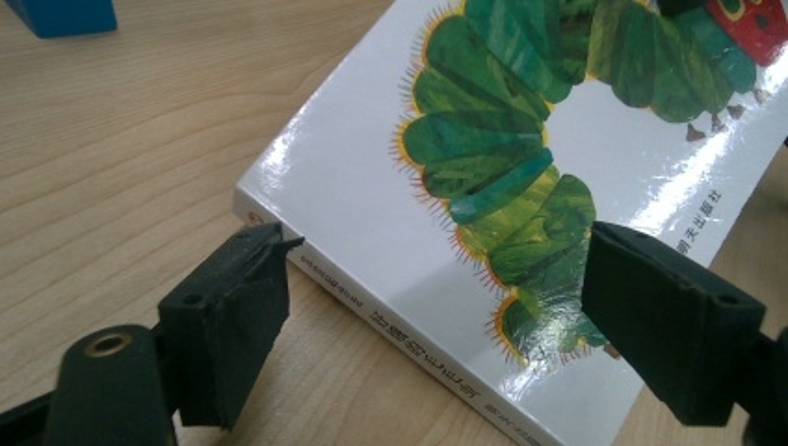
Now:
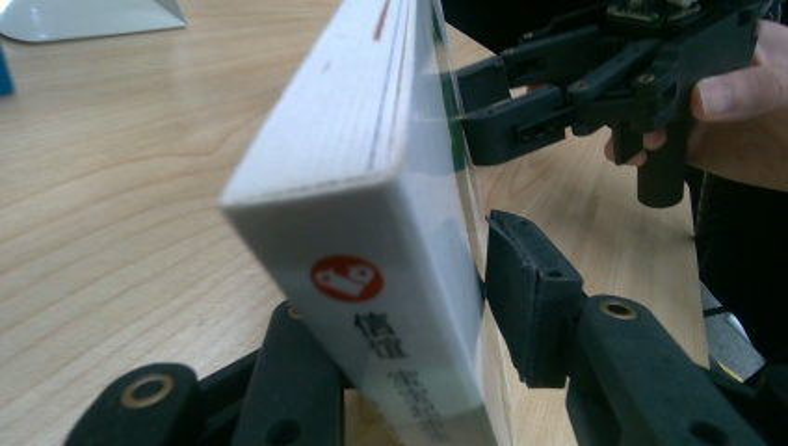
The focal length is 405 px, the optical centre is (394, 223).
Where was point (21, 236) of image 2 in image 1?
[130, 161]
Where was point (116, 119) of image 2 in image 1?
[203, 56]
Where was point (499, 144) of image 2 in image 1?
moved
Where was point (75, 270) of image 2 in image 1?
[175, 194]
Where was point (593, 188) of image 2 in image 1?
hidden
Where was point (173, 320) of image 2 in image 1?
hidden
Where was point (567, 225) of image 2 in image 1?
hidden
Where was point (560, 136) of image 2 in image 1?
moved
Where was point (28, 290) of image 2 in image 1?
[139, 209]
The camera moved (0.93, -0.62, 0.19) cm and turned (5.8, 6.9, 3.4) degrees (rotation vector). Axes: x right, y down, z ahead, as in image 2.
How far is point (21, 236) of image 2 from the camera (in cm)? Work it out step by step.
In image 1: (130, 161)
Lens distortion: small
Corrected for the turn = (130, 161) rotated by (-5.8, -6.9, -3.4) degrees = (55, 217)
Parallax in x = 55 - 21 = 34 px
Pixels from centre = 55 - 394 = -339 px
Depth = (focal length * move right - pixels from centre * move ahead) / parallax = (405 * 0.93 - (-339) * 0.19) / 34 = (376.65 - (-64.41)) / 34 = 441.06 / 34 = 13.0 cm
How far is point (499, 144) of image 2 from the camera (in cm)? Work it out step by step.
In image 1: it moved, so can't triangulate
Estimated depth ~ 16.7 cm
